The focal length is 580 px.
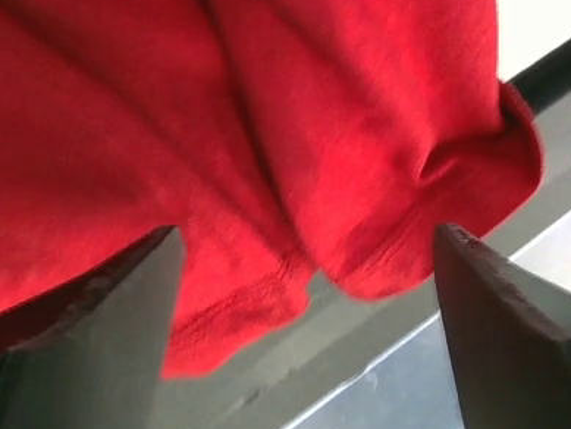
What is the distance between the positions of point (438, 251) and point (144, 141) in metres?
0.076

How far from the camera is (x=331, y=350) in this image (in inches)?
11.79

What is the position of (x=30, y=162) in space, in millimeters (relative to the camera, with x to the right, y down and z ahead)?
(-55, -12, 126)

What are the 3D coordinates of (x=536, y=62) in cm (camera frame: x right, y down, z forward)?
(10.9, -6.6, 23.9)

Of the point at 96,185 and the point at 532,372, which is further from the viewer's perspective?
the point at 96,185

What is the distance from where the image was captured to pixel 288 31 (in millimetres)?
130

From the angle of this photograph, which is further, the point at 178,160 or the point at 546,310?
the point at 178,160

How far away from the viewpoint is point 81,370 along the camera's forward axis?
0.088 m

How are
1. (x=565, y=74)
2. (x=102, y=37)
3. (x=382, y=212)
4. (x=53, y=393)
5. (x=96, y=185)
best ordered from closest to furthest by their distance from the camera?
(x=53, y=393) < (x=102, y=37) < (x=96, y=185) < (x=382, y=212) < (x=565, y=74)

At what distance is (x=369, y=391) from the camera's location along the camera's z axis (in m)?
0.371

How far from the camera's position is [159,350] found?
0.431 ft

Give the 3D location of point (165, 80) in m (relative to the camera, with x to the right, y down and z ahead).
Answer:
(-0.027, -0.031, 0.129)

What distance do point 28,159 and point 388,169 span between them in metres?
0.115

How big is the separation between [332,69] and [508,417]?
90 mm

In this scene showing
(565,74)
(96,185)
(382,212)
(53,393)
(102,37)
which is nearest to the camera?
(53,393)

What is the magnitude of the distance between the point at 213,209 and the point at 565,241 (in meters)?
0.316

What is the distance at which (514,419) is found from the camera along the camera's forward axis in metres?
0.091

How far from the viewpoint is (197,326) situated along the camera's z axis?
0.648 ft

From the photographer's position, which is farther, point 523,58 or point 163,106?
point 523,58

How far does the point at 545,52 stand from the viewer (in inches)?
9.12

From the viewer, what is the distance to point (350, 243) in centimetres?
20.3

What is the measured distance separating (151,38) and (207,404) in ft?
0.627

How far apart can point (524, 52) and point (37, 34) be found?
18.6cm
